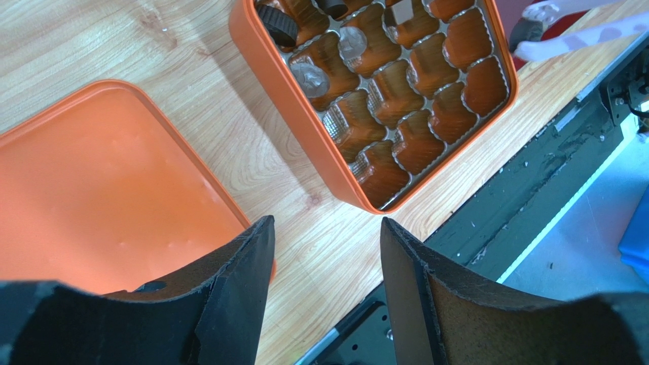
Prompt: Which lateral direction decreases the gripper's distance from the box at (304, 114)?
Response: left

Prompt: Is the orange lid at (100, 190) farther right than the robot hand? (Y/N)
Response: N

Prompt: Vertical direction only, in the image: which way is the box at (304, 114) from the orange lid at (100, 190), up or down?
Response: up

